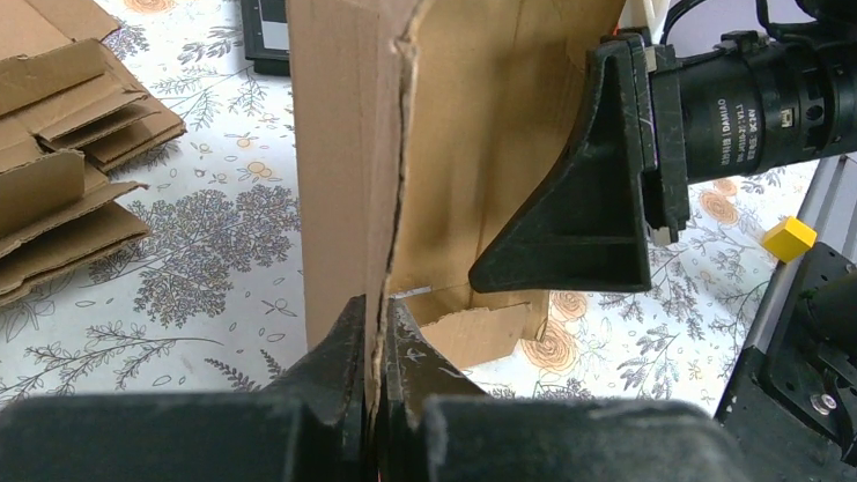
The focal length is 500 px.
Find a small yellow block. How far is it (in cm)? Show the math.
Position in the image: (788, 241)
Endpoints: (776, 226), (803, 253)
Span in pixels = sqrt((803 - 776)^2 + (253 - 226)^2) = 38 px
Real span: about 3.0 cm
Distance = focal length * real span / span in pixels = 500 * 3.0 / 38 = 39.5 cm
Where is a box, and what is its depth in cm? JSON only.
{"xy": [437, 79], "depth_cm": 21.0}
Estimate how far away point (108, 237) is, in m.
0.243
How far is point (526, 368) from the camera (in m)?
0.301
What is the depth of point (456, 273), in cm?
27.2
